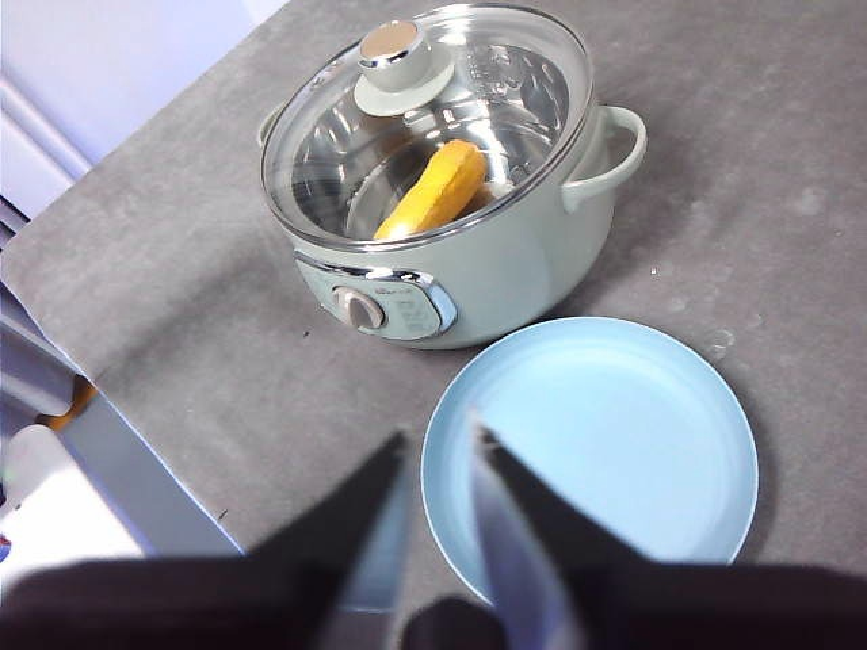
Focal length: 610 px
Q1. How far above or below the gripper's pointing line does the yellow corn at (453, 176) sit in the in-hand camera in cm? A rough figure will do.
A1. 1 up

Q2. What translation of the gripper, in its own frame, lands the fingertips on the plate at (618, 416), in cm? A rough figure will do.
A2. 11 right, 13 down and 23 forward

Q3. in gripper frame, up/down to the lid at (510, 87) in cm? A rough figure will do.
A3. 7 up

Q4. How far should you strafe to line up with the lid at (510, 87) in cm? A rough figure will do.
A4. 5 right

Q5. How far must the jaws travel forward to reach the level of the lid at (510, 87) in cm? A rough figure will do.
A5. 38

